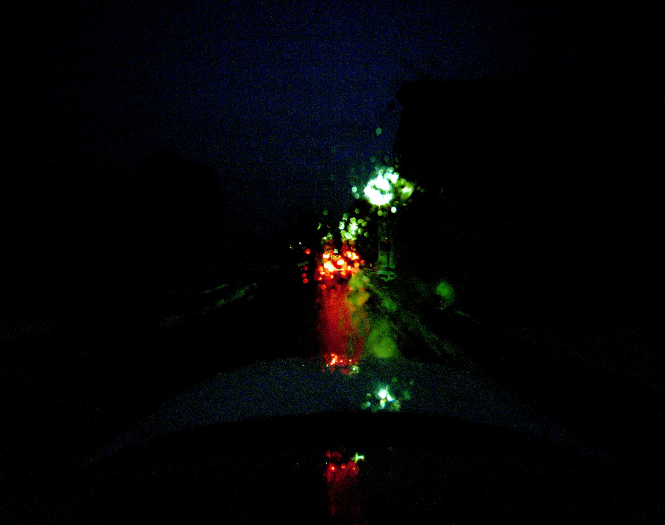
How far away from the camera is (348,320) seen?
22.5ft

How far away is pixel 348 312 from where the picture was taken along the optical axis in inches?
298

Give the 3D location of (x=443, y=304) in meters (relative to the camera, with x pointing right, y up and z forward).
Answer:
(3.17, -1.27, 7.38)

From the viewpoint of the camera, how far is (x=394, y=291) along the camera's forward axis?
11.1 metres

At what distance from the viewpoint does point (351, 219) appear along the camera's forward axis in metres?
56.1

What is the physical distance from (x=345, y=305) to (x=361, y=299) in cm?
138

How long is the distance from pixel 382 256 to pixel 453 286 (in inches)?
753

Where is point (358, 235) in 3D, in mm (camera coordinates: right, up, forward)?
(4588, 5423, 53607)

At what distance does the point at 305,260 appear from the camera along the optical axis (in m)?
51.6

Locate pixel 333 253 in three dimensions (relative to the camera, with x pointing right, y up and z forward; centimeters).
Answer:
(-80, 170, 5494)

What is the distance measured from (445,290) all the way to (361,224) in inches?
1809

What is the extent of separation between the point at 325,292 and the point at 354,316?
514cm

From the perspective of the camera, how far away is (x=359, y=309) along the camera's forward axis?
7.99m

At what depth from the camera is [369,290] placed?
40.1ft

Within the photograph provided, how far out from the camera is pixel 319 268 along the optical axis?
687 inches

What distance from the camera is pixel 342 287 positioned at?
14.0m
